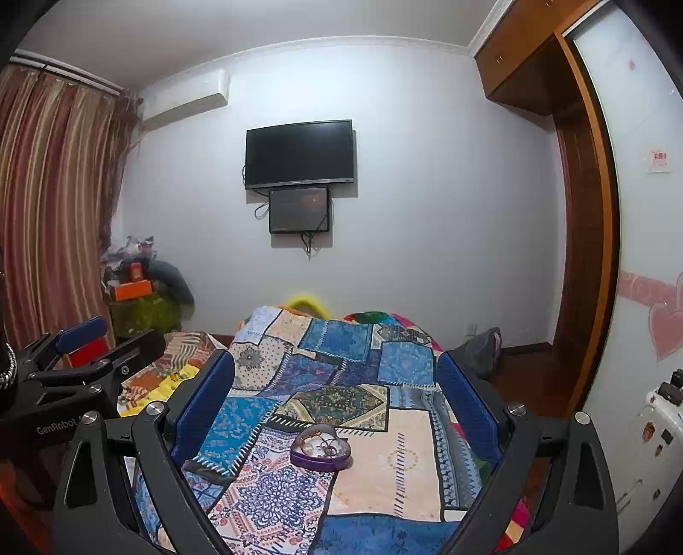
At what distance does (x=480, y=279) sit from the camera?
1677mm

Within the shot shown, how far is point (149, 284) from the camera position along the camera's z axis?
1.466 m

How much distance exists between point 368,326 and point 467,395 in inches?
37.67

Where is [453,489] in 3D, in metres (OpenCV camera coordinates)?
(0.190, 0.322, 0.282)

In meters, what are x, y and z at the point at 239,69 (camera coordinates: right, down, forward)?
(-0.750, -1.731, 1.519)

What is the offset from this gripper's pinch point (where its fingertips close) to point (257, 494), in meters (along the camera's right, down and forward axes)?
(-0.118, 0.293, 0.172)

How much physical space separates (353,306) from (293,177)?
0.949m

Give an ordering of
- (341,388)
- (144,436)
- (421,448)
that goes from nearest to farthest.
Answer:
(144,436) → (421,448) → (341,388)

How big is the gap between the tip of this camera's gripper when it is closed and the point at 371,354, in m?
0.848

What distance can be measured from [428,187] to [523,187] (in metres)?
0.816

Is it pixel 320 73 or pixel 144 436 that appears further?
pixel 320 73

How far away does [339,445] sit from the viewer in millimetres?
397

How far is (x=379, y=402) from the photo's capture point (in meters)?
0.546

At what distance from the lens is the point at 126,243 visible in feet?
5.188

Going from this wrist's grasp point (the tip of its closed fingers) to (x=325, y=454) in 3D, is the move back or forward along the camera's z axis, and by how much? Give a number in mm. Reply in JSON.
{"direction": "forward", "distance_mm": 243}

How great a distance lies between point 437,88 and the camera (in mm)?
1441

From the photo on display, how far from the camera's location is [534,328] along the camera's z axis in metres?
1.708

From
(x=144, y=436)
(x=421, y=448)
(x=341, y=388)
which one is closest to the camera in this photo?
(x=144, y=436)

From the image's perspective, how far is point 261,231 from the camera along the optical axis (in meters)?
1.745

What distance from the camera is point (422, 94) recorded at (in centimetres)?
146.5

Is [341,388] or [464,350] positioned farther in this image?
[464,350]

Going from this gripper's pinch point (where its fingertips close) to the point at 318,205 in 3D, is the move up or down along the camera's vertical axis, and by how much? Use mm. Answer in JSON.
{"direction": "up", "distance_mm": 523}

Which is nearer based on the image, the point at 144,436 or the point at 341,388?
the point at 144,436

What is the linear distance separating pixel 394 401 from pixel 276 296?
1389 millimetres

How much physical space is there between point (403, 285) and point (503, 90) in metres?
1.681

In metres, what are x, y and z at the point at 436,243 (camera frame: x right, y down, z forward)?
(0.701, -0.265, 1.659)

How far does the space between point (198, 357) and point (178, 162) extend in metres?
1.557
